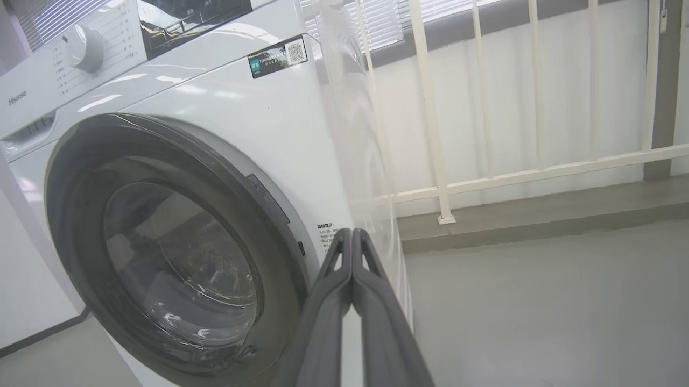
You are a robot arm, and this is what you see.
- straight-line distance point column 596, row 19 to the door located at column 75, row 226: 151.6 cm.
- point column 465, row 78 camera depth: 109.7 cm.
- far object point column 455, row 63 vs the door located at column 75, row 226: Point column 455, row 63.
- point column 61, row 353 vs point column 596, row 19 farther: Point column 61, row 353.
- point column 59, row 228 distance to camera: 41.8 cm.
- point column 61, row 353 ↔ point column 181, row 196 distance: 146.7 cm.
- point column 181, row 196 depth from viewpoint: 39.4 cm.
